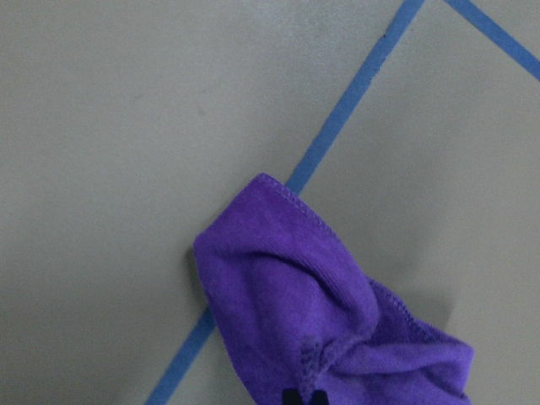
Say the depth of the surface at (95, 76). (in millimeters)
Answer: about 195 mm
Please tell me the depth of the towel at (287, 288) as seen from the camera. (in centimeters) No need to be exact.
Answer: about 18 cm
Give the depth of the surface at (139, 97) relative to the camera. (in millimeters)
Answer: about 199 mm
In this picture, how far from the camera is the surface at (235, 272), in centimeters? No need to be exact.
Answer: about 19 cm
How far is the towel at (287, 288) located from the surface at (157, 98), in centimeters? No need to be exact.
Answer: about 12 cm
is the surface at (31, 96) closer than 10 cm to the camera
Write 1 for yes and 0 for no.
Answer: 0
